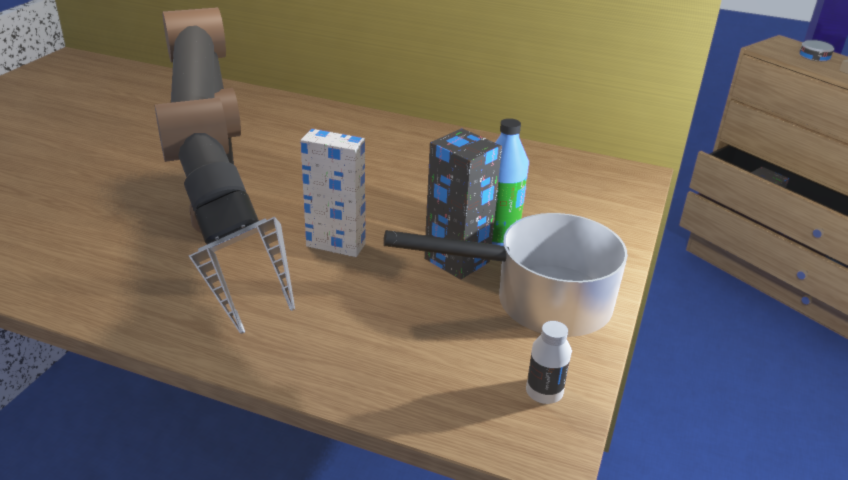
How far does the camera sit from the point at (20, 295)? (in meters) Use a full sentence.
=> The point at (20, 295) lies at roughly 1.101 m from the camera.
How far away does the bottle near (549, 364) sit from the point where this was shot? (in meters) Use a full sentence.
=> In camera coordinates, the bottle near (549, 364) has a depth of 0.931 m.
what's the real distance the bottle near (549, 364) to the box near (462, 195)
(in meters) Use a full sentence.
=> The box near (462, 195) lies at a distance from the bottle near (549, 364) of about 0.283 m.
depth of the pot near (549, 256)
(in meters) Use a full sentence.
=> From the viewpoint of this photo, the pot near (549, 256) is 1.196 m away.
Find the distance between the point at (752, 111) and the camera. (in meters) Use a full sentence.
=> From the lens, the point at (752, 111) is about 2.314 m away.
